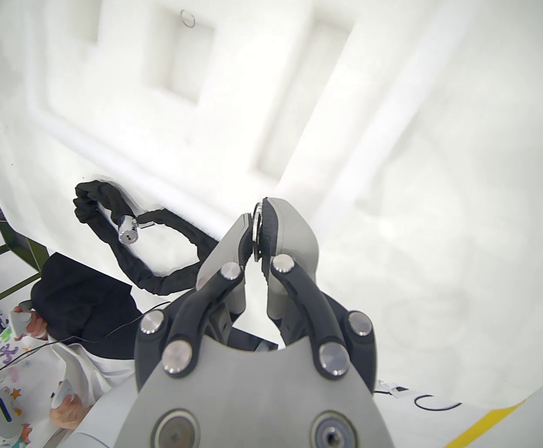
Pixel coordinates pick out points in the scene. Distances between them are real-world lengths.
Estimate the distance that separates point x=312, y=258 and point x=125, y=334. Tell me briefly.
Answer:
~788 mm
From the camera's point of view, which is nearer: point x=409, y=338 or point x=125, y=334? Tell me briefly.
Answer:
I'd say point x=409, y=338.
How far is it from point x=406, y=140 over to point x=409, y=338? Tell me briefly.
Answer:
About 195 mm, straight-line.
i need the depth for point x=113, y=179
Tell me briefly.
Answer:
Depth: 244 mm.
